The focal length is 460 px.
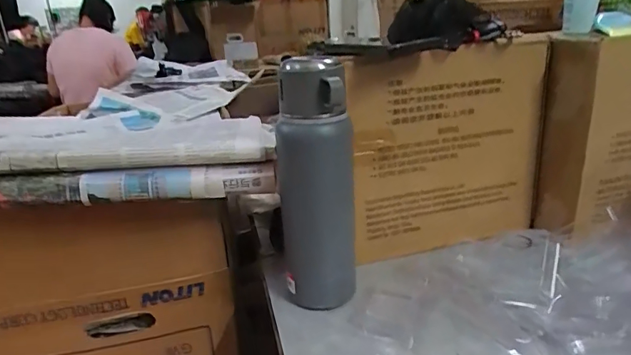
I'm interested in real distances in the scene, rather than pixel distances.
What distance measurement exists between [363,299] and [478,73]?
310 millimetres

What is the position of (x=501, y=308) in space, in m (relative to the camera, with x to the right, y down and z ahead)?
(0.197, 0.138, 0.484)

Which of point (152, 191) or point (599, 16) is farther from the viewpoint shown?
point (599, 16)

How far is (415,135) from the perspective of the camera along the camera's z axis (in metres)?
0.575

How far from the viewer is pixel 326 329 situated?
0.488 metres

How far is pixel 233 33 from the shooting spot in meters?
2.687

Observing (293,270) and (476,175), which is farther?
(476,175)

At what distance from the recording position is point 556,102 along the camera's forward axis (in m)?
0.602

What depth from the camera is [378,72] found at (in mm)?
520

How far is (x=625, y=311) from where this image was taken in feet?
1.494

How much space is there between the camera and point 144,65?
1.614m

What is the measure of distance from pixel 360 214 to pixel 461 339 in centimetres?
19.2

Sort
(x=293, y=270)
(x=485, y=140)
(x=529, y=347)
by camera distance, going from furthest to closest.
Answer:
1. (x=485, y=140)
2. (x=293, y=270)
3. (x=529, y=347)

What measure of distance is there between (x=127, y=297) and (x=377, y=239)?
0.349 meters

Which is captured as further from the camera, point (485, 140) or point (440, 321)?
point (485, 140)

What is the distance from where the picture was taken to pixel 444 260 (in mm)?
585

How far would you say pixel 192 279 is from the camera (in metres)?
0.634

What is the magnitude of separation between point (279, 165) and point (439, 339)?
25.0 cm

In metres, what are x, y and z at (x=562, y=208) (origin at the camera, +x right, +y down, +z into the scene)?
(0.331, 0.042, 0.613)

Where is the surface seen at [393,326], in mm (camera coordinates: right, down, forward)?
(83, 159, 488)

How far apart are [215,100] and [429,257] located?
61.8 cm

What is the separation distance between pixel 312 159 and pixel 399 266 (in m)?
0.205

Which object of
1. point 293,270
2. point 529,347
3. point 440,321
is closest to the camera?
point 529,347
